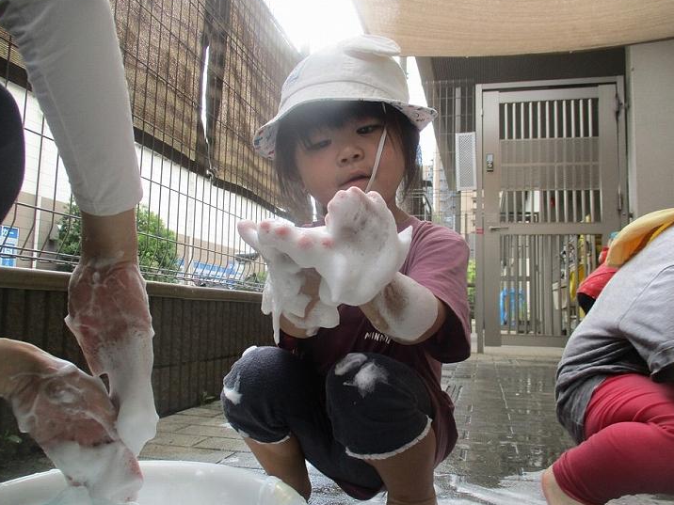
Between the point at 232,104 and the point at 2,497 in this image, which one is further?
the point at 232,104

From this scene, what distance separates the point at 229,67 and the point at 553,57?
14.2 ft

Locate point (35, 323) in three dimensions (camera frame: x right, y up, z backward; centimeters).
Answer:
(-86, -20, -157)

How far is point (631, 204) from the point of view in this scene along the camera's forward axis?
464 centimetres

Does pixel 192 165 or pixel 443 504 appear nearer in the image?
pixel 443 504

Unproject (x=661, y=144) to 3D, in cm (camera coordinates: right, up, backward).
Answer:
(265, 89, -444)

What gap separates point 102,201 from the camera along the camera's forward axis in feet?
2.61

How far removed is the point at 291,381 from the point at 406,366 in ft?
0.77

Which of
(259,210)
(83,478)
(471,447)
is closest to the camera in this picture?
(83,478)

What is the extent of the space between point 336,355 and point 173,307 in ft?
4.11

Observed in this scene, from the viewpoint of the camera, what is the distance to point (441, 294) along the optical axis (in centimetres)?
89

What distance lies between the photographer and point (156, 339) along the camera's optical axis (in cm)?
207

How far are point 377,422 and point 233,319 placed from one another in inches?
75.8

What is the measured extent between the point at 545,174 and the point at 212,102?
3580 mm

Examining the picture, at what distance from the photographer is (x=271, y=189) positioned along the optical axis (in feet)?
8.50

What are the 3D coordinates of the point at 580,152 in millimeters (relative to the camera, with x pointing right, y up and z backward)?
(2216, 909, -4951)

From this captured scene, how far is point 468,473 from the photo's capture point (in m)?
1.48

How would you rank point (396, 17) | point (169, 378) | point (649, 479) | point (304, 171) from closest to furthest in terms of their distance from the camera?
1. point (649, 479)
2. point (304, 171)
3. point (169, 378)
4. point (396, 17)

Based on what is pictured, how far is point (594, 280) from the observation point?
59.0 inches

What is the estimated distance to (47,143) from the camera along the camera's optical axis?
150cm

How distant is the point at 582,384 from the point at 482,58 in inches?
203

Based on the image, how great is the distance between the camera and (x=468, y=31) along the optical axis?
13.5 ft

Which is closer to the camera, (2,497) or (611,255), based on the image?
(2,497)
